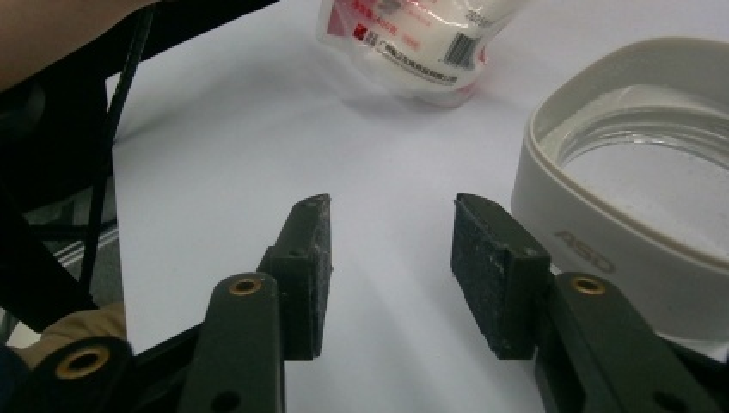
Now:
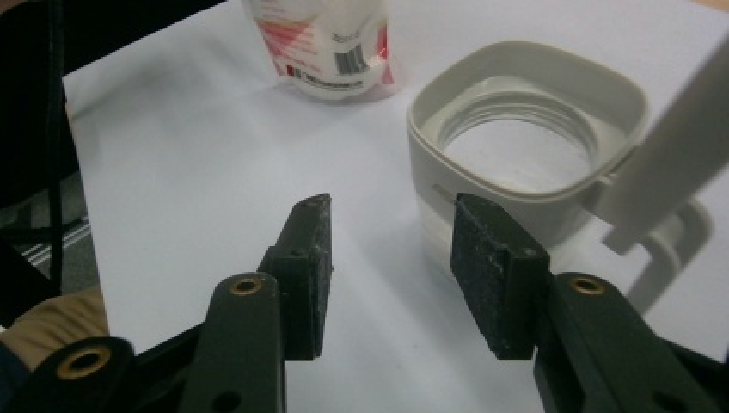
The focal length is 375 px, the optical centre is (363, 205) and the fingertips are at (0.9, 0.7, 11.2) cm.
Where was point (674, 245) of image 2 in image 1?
out of view
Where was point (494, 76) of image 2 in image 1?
[633, 85]
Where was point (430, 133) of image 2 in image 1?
[549, 149]
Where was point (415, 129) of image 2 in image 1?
[533, 142]
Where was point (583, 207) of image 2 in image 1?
out of view
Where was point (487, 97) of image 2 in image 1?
[619, 113]
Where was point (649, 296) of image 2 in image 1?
out of view
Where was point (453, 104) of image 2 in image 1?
[572, 120]
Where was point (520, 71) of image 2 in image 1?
[671, 79]
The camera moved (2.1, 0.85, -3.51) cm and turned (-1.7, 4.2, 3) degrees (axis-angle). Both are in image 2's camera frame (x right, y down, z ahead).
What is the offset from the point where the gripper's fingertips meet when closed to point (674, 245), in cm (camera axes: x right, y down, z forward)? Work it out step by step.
Same point in image 1: out of view, so can't triangulate
Estimated depth ≈ 12.4 cm
Right of the camera = (x - centre x) * depth / focal length = (674 - 363) * 12.4 / 375 = 10.3 cm
Down from the camera = (y - centre y) * depth / focal length = (245 - 205) * 12.4 / 375 = 1.3 cm
Offset = (right, down, depth) - fingertips = (10.3, 1.3, 12.4) - (0.9, 0.7, 11.2) = (9.4, 0.6, 1.2) cm
Between the fingers? no
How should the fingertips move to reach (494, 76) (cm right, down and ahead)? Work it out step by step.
Same point in image 1: (633, 85)
Lens distortion: small
Without the rotation = (633, 85) rotated by (1.7, -4.2, -3) degrees = (589, 66)
Shift in x = 589 - 494 = 95 px
Pixels from centre = 589 - 363 = 226 px
Depth = (focal length * move right - pixels from centre * move ahead) / shift = (375 * 2.1 - 226 * (-3.51)) / 95 = (787.5 - (-793.26)) / 95 = 1580.76 / 95 = 16.6 cm
Right of the camera = (x - centre x) * depth / focal length = (494 - 363) * 16.6 / 375 = 5.8 cm
Down from the camera = (y - centre y) * depth / focal length = (76 - 205) * 16.6 / 375 = -5.7 cm
Offset = (right, down, depth) - fingertips = (5.8, -5.7, 16.6) - (0.9, 0.7, 11.2) = (4.9, -6.4, 5.4) cm
Between the fingers? no
